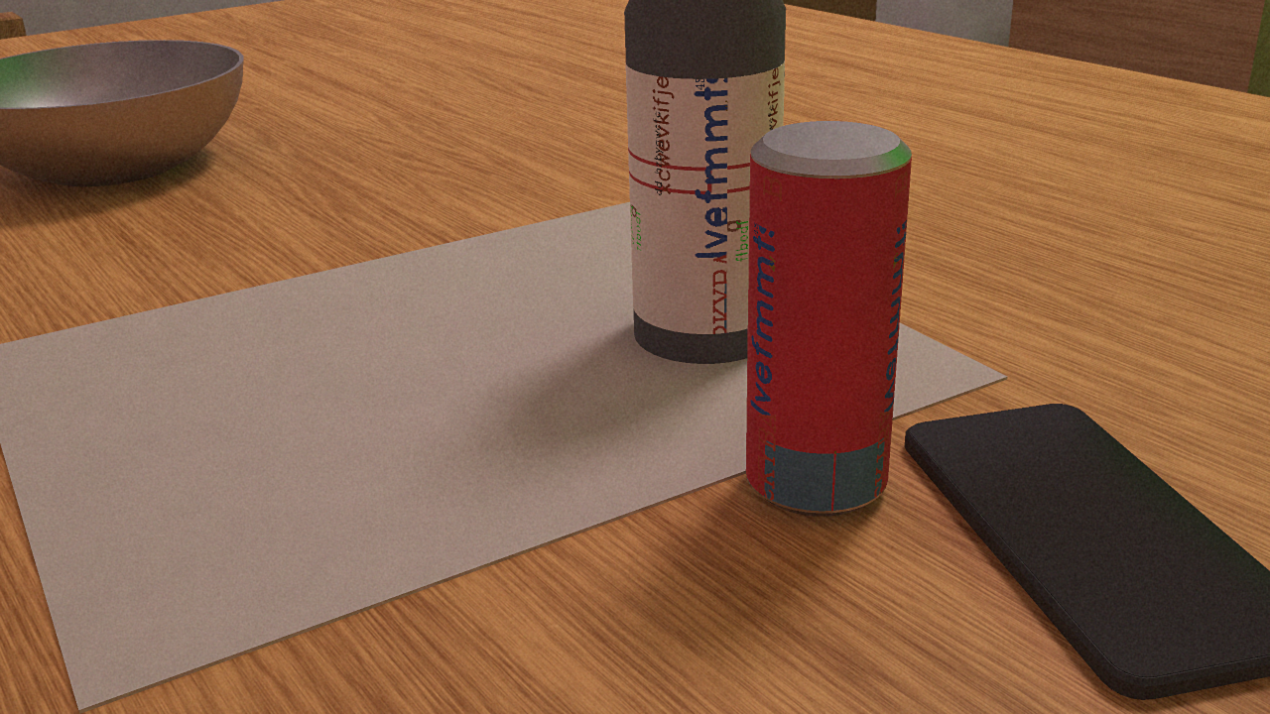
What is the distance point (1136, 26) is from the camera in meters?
2.729

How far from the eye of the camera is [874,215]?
1.302ft

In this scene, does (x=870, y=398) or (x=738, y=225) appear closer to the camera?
(x=870, y=398)

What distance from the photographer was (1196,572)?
0.402m

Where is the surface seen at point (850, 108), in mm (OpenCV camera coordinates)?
(166, -192, 954)

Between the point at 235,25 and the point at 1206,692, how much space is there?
121.7 centimetres

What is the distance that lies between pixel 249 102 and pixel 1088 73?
0.697m

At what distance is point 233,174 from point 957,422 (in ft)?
1.827

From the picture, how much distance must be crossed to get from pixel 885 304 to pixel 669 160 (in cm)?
14.6

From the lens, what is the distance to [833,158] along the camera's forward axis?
1.285 ft

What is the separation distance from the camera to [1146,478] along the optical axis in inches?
17.86

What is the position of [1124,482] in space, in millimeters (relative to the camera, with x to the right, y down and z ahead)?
(179, 46, 452)

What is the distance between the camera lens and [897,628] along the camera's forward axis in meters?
0.394

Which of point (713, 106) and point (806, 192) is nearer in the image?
point (806, 192)

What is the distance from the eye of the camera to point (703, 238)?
1.759ft

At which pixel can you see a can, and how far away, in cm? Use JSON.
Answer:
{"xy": [824, 312], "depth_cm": 40.9}

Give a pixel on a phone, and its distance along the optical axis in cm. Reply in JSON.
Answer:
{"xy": [1104, 548], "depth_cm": 41.5}

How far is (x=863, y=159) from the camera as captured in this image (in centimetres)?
39.1

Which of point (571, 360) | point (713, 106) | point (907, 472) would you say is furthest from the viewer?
point (571, 360)
